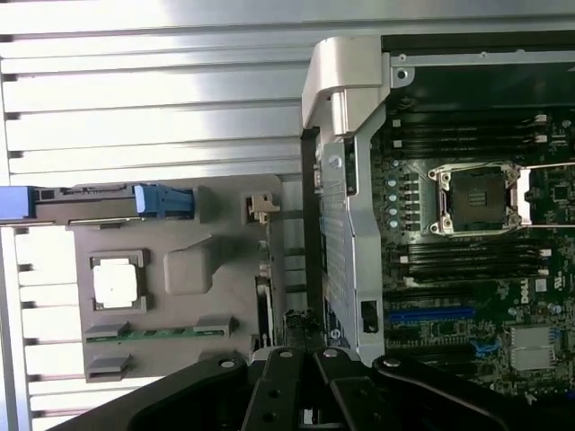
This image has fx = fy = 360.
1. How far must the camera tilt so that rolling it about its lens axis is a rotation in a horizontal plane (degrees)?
1
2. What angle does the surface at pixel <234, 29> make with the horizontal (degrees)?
0
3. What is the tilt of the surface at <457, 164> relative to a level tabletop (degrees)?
3
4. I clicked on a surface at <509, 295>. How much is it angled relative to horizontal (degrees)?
1
